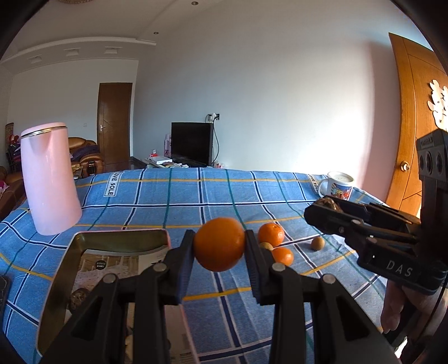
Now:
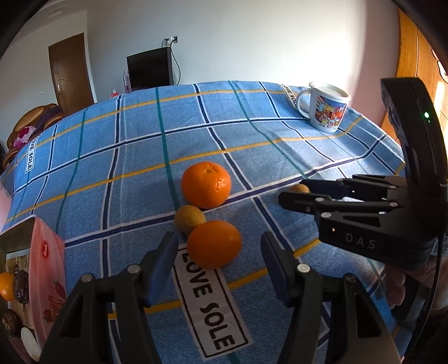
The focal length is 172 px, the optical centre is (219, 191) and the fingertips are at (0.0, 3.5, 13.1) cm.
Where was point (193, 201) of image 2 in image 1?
[267, 241]
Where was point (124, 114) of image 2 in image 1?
[205, 184]
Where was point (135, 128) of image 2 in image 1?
[213, 196]
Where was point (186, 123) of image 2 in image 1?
[248, 200]
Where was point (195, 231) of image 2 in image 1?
[272, 251]
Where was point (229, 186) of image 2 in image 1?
[283, 236]
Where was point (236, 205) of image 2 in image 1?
[285, 247]
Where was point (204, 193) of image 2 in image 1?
[273, 237]
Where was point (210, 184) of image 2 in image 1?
[276, 233]
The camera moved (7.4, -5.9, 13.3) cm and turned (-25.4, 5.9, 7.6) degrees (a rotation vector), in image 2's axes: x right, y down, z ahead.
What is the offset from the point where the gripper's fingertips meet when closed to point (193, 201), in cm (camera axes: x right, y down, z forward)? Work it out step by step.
Match in image 1: (267, 241)
Lens distortion: too large to triangulate
Estimated depth ~ 15.0 cm
Right of the camera = (x - centre x) * depth / focal length = (193 - 219) * 15.0 / 172 = -2.3 cm
Down from the camera = (y - centre y) * depth / focal length = (201 - 191) * 15.0 / 172 = 0.9 cm
From the fingertips = (right, down, depth) - fingertips = (-2.3, 0.9, 15.0) - (0.0, 3.5, 13.1) = (-2.3, -2.6, 1.9) cm
Between the fingers? no
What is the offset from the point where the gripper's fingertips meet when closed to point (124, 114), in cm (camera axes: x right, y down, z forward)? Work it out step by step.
Match in image 1: (205, 184)
Lens distortion: too large to triangulate
Estimated depth ~ 24.8 cm
Right of the camera ~ -16.7 cm
Down from the camera ~ -13.6 cm
From the fingertips = (right, down, depth) - fingertips = (-16.7, -13.6, 24.8) - (0.0, 3.5, 13.1) = (-16.7, -17.1, 11.7) cm
Between the fingers? no
